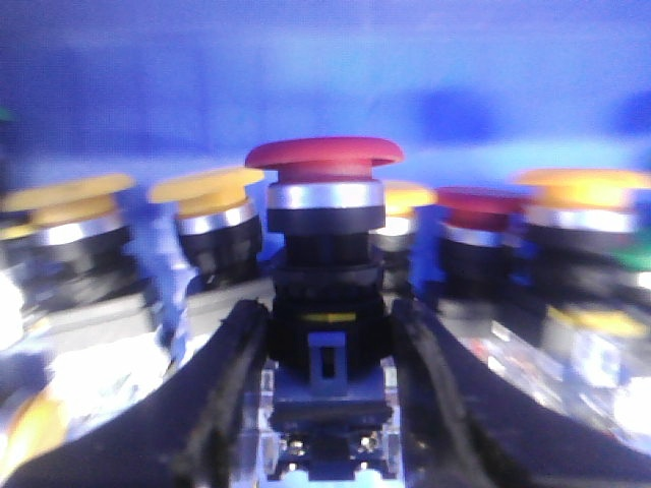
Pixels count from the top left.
- Range to the spot at <475, 235> in meters?
- 0.175 m.
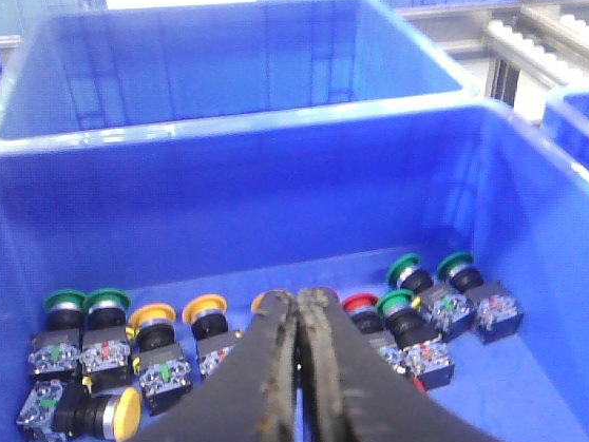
- Range to the spot at <361, 242> in meters?
- 0.503 m.
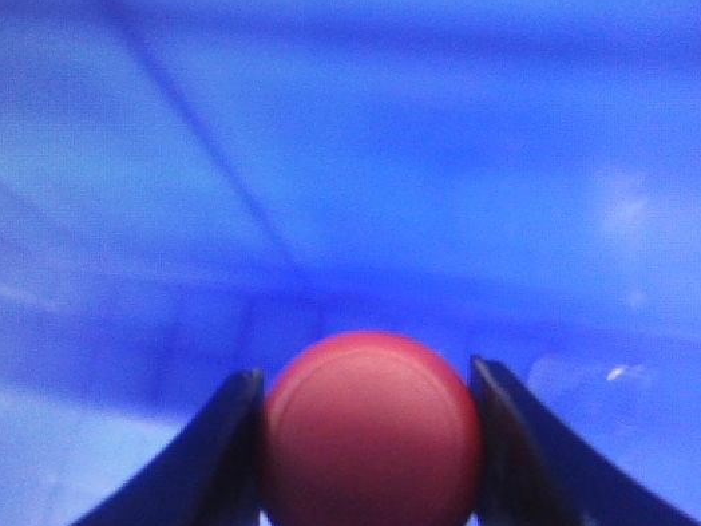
- Range to the spot at <661, 426> in meters?
- 0.162 m.
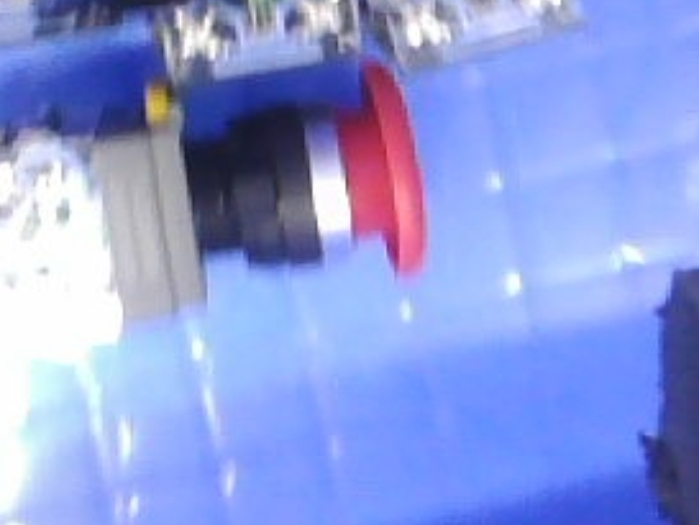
- Range to the spot at <528, 416> in meters?
- 0.266 m.
